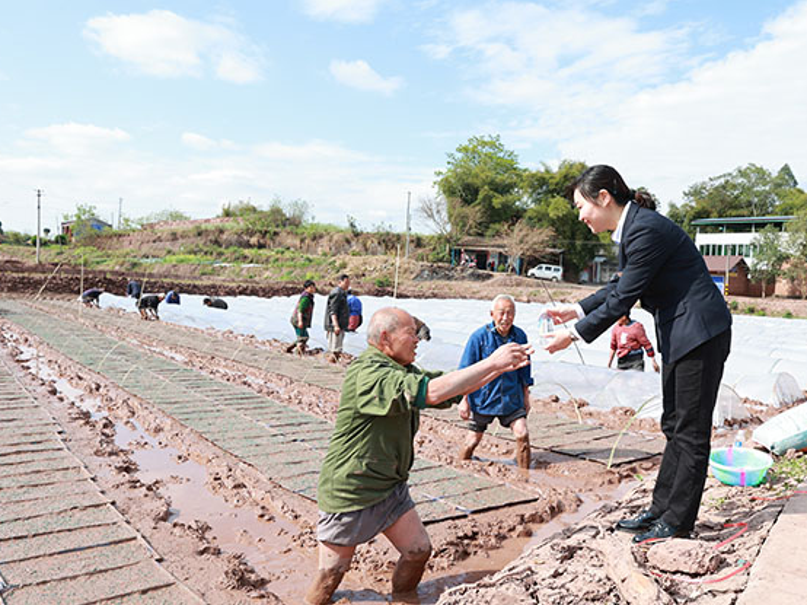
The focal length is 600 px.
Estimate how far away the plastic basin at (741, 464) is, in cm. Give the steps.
Opposite edges: (708, 463), (771, 467)
True span ~ 36.7 cm
Span in the image = sqrt((771 - 708)**2 + (467 - 463)**2) = 63 px
Depth = focal length * true span / span in the image = 600 * 36.7 / 63 = 349.5 cm
